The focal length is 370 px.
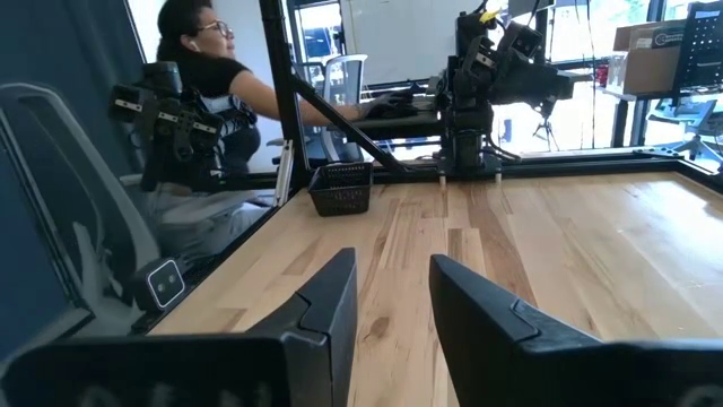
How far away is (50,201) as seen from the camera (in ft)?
5.340

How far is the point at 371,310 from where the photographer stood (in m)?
0.386

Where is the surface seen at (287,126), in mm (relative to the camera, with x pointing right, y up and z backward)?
(-169, 160, -767)

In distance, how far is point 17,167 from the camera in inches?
59.11

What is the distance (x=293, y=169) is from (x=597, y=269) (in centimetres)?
58.8

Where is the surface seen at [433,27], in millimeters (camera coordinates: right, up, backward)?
(547, 1479, -3090)

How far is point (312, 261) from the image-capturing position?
500 millimetres

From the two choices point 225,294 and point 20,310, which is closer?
point 225,294

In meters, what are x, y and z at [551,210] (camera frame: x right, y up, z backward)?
(0.283, -0.012, -0.565)

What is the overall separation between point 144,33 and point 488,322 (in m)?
2.758

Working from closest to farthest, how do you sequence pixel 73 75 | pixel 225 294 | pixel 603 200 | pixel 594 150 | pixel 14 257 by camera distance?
1. pixel 225 294
2. pixel 603 200
3. pixel 594 150
4. pixel 14 257
5. pixel 73 75

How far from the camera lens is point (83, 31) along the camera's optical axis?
190.3cm

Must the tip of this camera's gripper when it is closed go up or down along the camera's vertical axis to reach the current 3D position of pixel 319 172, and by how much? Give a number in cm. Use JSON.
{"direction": "up", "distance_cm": 7.8}

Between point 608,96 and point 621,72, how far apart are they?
0.391 meters

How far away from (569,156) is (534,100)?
0.282m

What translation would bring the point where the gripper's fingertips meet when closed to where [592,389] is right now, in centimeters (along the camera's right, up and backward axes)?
(1.6, -0.3, 6.6)

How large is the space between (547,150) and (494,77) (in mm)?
363

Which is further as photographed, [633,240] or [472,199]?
[472,199]

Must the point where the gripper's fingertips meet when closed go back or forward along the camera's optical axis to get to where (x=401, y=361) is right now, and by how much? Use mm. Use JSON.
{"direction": "forward", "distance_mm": 208}

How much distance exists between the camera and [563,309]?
35.7 cm

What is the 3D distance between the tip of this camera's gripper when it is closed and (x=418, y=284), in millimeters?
325

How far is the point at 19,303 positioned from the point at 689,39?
3479 mm

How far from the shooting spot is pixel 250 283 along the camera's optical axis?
0.462 meters

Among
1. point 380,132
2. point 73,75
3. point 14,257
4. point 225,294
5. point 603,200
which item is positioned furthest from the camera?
point 73,75

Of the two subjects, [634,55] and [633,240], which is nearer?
[633,240]

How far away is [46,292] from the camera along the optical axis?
179.9 centimetres

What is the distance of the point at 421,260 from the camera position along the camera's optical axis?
18.50 inches
